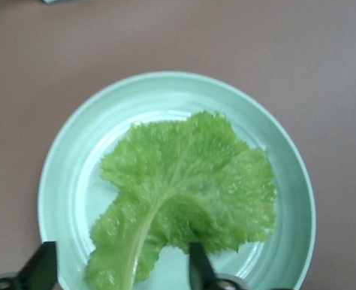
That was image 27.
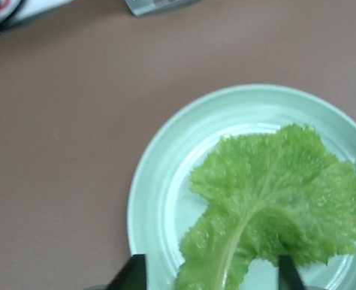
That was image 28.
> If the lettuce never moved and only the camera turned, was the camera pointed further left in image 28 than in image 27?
Yes
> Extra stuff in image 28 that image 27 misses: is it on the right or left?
Left
